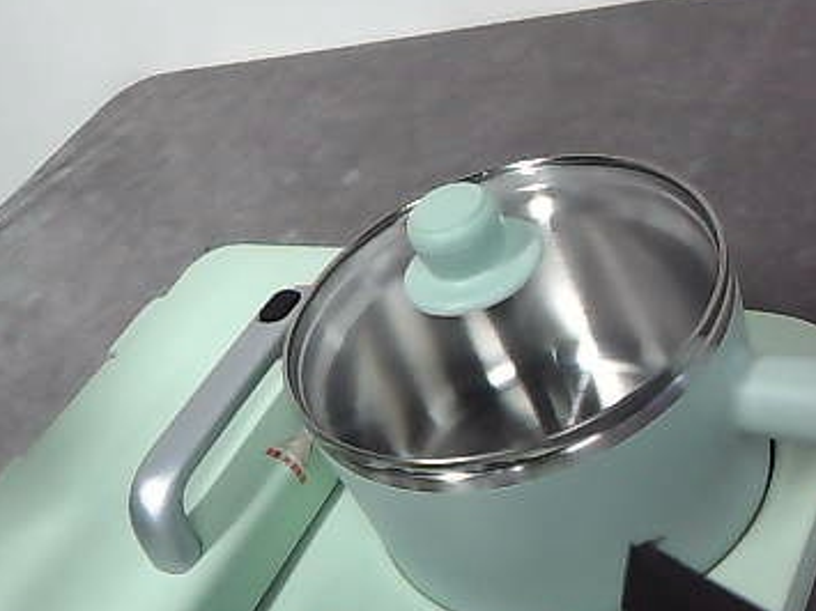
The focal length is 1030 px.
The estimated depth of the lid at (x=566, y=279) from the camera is 34.5 centimetres.
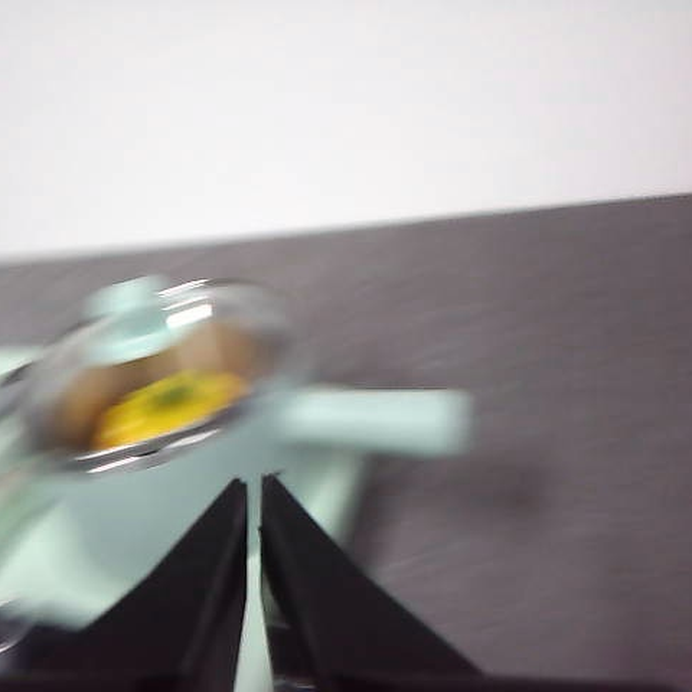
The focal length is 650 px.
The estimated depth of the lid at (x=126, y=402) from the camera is 39.5 centimetres.
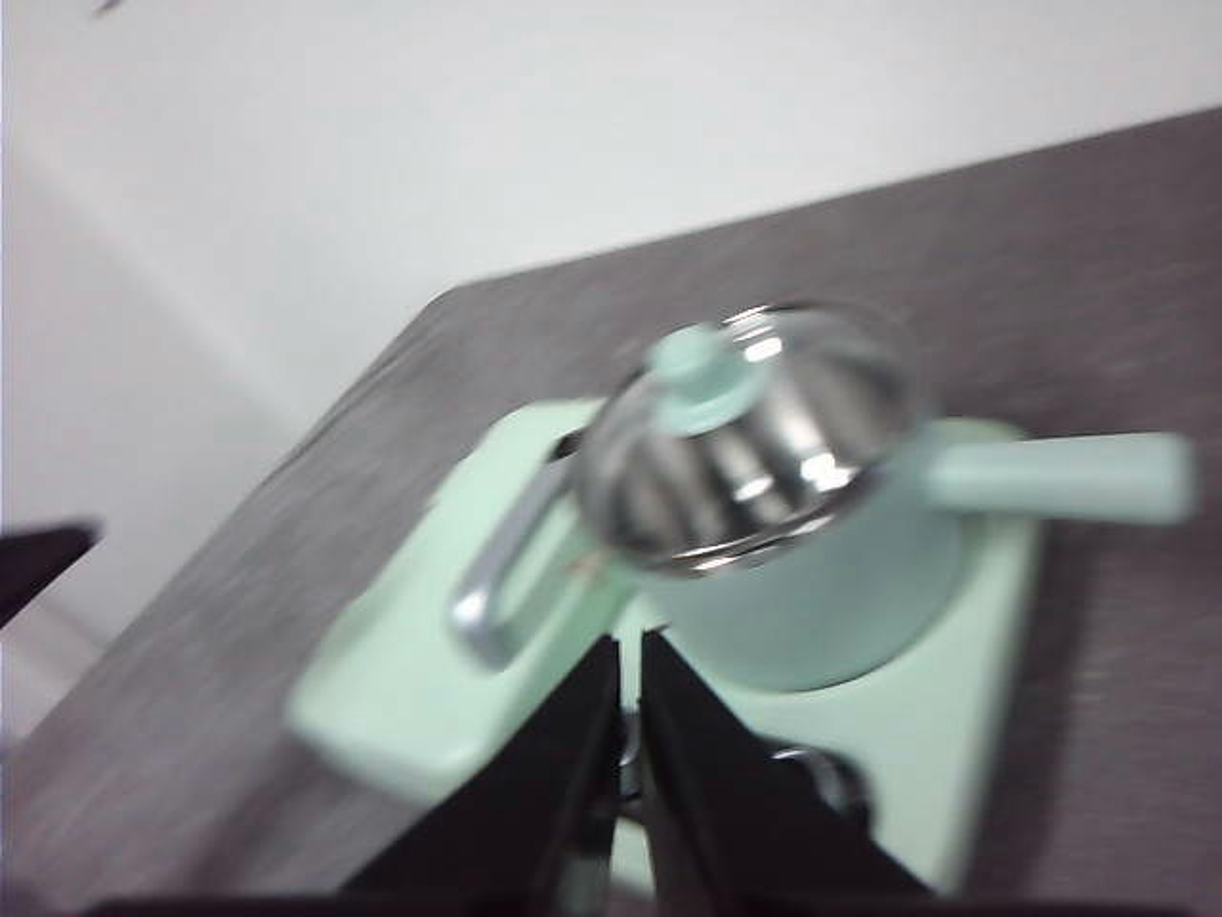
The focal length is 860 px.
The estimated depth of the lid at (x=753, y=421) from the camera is 34.2 centimetres.
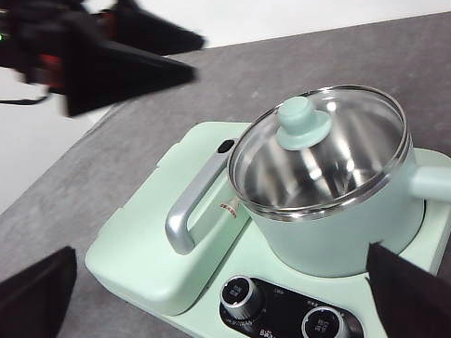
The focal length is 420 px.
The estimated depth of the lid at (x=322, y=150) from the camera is 33.7 centimetres.
